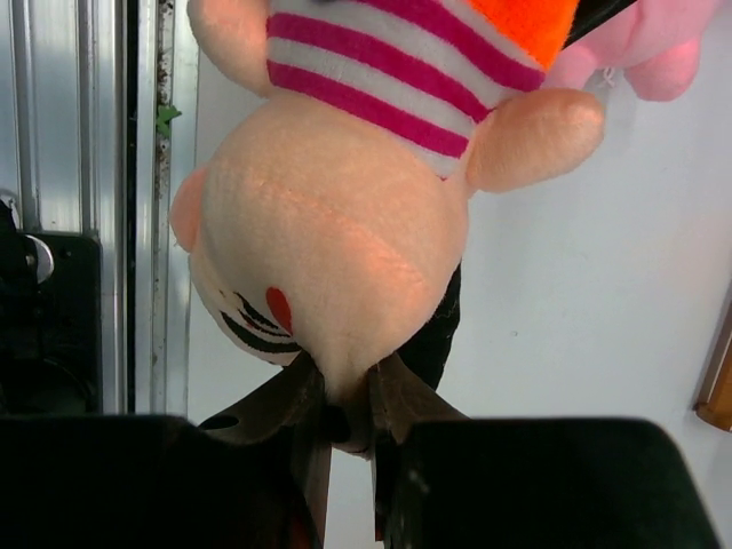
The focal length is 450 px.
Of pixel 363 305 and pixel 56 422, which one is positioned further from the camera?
pixel 363 305

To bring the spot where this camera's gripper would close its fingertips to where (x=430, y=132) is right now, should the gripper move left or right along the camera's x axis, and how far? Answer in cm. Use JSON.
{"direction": "right", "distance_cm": 2.1}

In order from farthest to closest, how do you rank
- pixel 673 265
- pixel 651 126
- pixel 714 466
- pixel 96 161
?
pixel 714 466 > pixel 673 265 > pixel 651 126 > pixel 96 161

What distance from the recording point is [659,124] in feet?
1.127

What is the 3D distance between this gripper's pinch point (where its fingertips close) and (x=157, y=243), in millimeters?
180

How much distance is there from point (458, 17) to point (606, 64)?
0.218m

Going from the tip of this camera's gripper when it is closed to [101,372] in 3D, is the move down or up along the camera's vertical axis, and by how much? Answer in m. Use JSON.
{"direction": "down", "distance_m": 0.040}

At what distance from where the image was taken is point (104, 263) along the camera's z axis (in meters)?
0.269

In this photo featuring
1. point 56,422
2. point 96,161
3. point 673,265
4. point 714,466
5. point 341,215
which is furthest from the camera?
point 714,466

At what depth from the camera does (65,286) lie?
266 mm

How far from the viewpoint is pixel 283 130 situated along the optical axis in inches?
4.30

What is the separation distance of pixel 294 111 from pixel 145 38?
199 millimetres

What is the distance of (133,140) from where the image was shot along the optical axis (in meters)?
0.262

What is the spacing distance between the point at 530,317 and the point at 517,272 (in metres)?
0.039

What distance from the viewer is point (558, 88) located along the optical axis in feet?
0.357

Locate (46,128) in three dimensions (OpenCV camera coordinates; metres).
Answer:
(-0.176, -0.082, 0.244)

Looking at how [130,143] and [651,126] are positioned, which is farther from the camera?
[651,126]

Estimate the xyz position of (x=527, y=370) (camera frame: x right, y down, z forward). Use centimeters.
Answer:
(12.8, 7.4, 36.2)

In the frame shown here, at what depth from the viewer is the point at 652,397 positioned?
405 millimetres

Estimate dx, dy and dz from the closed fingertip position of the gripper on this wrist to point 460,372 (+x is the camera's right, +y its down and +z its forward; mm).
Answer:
(76, 53, 198)

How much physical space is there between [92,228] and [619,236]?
374mm

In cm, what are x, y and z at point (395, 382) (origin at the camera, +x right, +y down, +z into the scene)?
(0.6, 2.2, 9.5)

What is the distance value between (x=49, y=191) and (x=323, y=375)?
0.236 meters

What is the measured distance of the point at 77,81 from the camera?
0.797 ft

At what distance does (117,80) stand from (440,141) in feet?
0.723

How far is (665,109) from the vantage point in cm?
34.2

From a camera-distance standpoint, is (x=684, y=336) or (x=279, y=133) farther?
(x=684, y=336)
